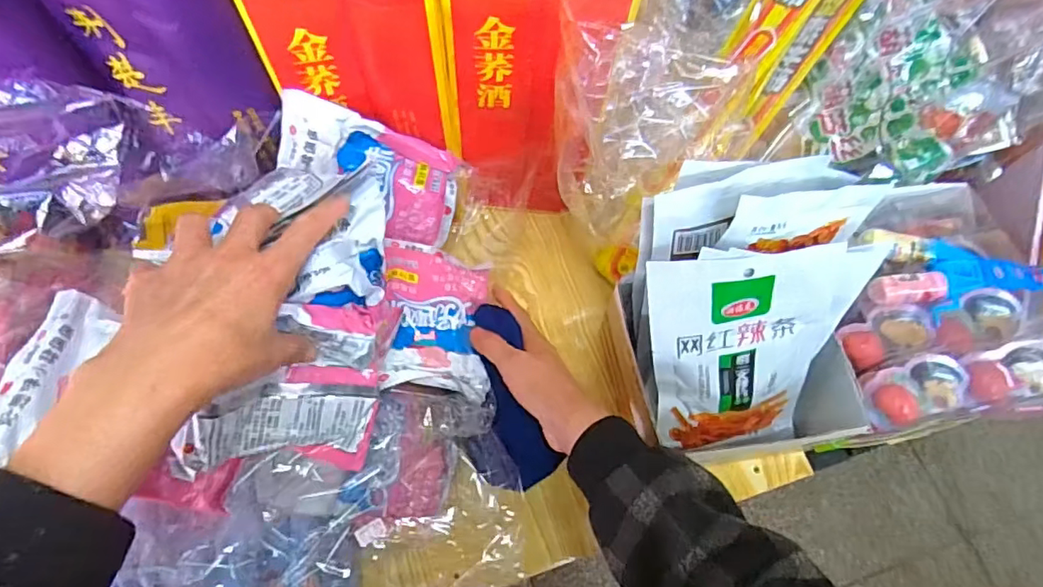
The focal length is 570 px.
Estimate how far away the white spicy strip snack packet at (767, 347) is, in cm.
47.5
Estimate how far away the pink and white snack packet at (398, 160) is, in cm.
52.5
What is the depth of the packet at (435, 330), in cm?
51.1
